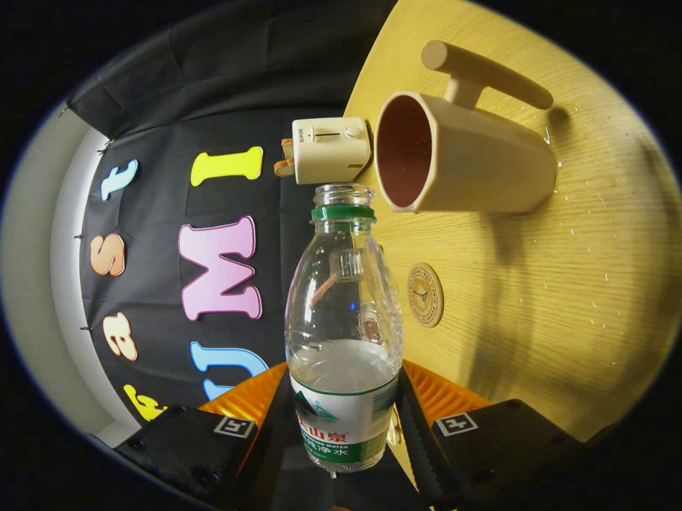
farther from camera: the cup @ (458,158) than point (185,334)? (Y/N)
N.
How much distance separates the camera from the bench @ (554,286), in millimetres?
109
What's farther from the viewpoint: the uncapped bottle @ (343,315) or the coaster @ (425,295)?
coaster
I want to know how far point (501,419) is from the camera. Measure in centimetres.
5.2
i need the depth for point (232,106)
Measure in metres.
0.788
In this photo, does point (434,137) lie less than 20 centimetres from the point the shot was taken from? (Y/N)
Y.
